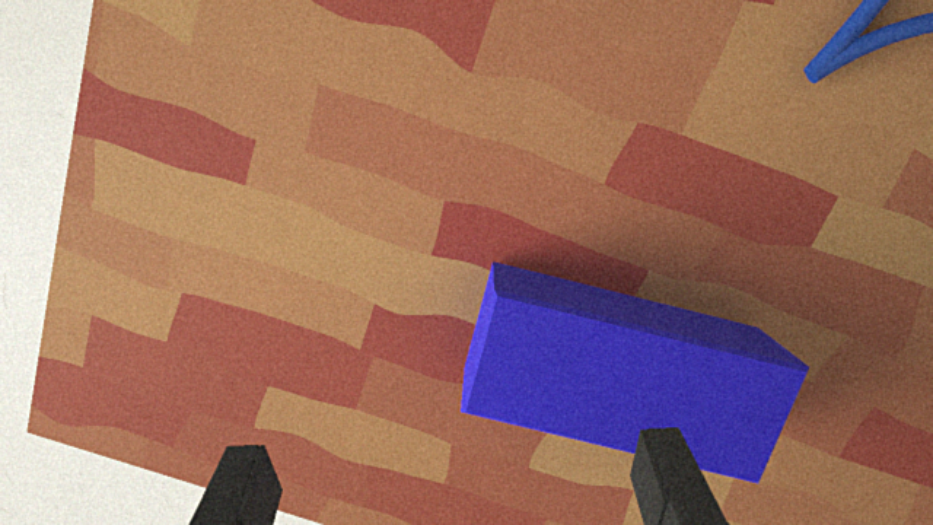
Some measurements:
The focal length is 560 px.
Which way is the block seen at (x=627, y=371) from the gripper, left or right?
right
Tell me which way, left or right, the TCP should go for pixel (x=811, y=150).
right
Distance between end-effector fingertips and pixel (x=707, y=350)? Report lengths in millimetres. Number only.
74
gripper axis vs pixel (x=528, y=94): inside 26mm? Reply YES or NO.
NO
